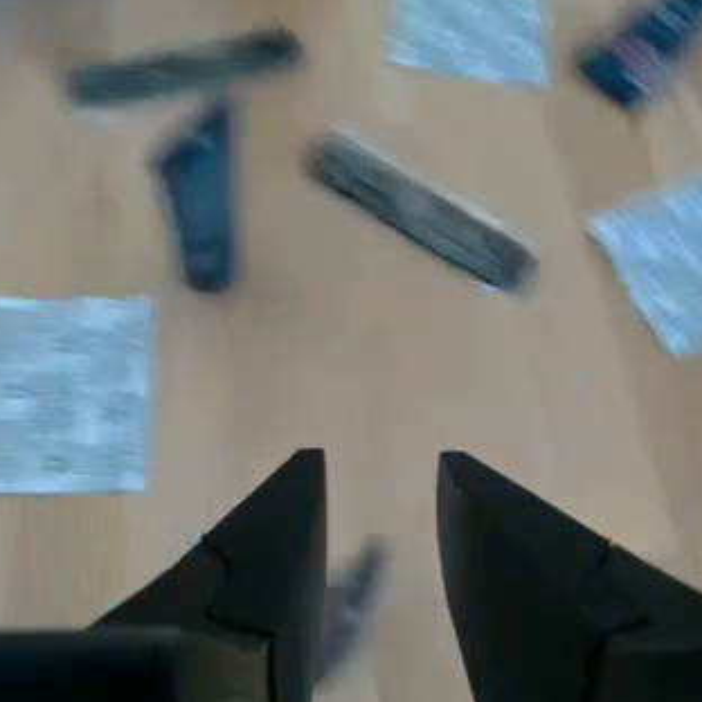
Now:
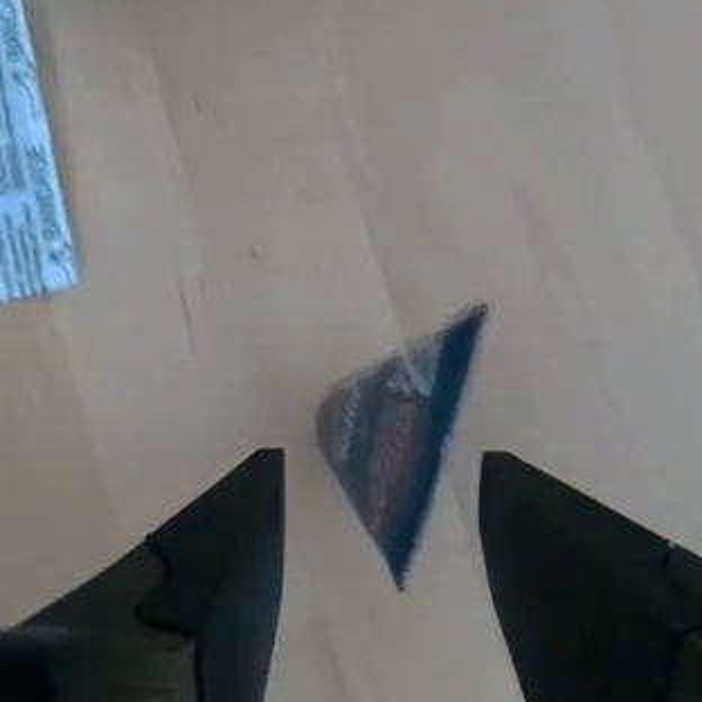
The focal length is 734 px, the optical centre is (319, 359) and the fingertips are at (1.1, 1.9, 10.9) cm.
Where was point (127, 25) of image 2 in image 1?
[216, 329]
